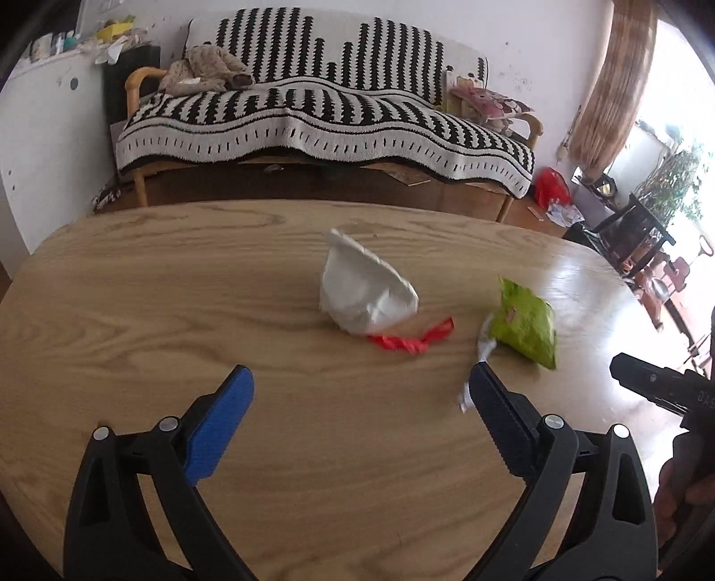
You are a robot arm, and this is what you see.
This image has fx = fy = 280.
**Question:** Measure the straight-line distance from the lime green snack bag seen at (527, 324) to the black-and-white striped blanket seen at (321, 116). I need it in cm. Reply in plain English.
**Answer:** The distance of the lime green snack bag seen at (527, 324) from the black-and-white striped blanket seen at (321, 116) is about 80.5cm.

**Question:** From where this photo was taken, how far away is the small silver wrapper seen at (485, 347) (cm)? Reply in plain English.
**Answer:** Relative to the camera, the small silver wrapper seen at (485, 347) sits at a depth of 21.6cm.

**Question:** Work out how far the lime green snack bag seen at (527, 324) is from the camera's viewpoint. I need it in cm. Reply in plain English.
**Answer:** The lime green snack bag seen at (527, 324) has a depth from the camera of 21.3cm.

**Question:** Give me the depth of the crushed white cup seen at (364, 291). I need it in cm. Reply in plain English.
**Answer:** The distance between the lens and the crushed white cup seen at (364, 291) is 18.6cm.

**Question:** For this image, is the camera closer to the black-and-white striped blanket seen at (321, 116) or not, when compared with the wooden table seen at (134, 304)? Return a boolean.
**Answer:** False

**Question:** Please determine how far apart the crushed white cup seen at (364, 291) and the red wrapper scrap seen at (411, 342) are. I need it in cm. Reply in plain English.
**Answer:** distance from the crushed white cup seen at (364, 291) to the red wrapper scrap seen at (411, 342) is roughly 5.9cm

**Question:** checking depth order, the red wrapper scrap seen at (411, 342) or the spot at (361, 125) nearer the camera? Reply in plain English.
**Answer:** Of the two, the red wrapper scrap seen at (411, 342) and the spot at (361, 125), the one nearest the camera is the red wrapper scrap seen at (411, 342).

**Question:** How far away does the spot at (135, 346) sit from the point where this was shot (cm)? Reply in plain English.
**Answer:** The camera sees the spot at (135, 346) at a depth of 16.3cm.

